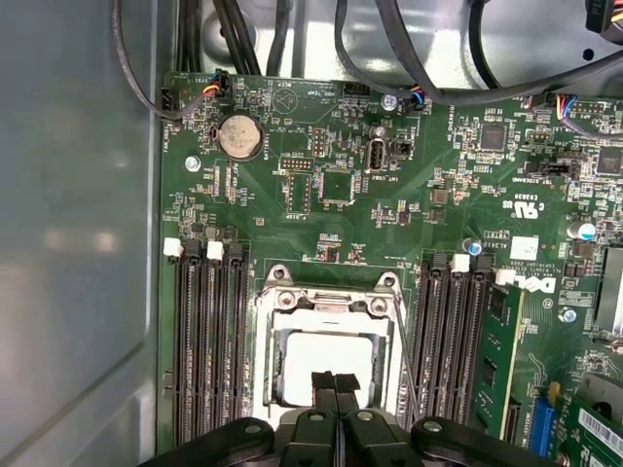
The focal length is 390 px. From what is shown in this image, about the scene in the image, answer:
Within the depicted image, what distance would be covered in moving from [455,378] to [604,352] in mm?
80

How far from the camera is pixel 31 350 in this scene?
0.381 ft

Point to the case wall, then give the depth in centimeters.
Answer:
(78,243), 13.6 centimeters

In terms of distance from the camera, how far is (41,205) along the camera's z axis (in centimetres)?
11.6

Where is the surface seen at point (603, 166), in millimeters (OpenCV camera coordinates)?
(142, -35, 186)

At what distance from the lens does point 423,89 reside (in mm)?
161

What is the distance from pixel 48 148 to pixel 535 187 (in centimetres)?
20.5

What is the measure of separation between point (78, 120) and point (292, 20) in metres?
0.12

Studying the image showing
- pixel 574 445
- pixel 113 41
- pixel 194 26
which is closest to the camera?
pixel 113 41

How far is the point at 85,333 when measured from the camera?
0.469 feet

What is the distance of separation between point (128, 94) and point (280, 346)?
137 mm

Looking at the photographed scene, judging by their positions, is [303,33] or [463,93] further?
[303,33]

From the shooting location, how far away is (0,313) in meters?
0.10

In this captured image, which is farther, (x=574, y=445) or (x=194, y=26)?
(x=194, y=26)

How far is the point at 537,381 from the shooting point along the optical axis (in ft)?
0.66

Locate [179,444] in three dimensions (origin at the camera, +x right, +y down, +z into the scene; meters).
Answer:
(-0.072, 0.112, 0.207)

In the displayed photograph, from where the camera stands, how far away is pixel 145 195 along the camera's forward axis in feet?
0.61

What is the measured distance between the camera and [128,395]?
0.592 feet
